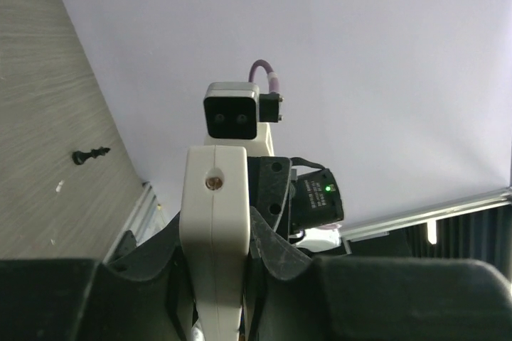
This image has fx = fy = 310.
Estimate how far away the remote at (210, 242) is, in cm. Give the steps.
Real size ≈ 1.9 cm
Opposite edges: (181, 242), (249, 242)
Size in pixels = 249 − 181 = 68 px
Distance from the camera = focal length × real size / size in pixels = 310 × 1.9 / 68 = 8.7 cm
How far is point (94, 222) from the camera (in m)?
0.543
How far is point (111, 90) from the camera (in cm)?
71.5
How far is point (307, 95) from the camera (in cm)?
73.0
